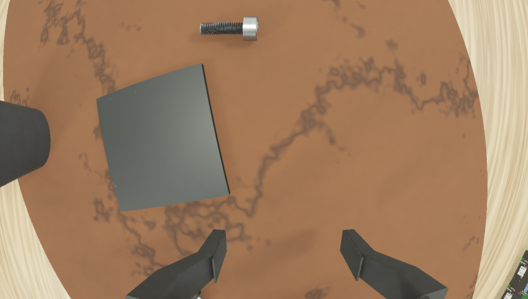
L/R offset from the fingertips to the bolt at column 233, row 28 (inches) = left 1.2
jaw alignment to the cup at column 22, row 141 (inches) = left 7.3 and up 2.4
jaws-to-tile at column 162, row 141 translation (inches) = left 2.9, up 2.2 and forward 0.5
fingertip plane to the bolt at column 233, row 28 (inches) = 0.4
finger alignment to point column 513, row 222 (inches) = right 10.9 and down 1.3
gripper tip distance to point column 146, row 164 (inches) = 3.8
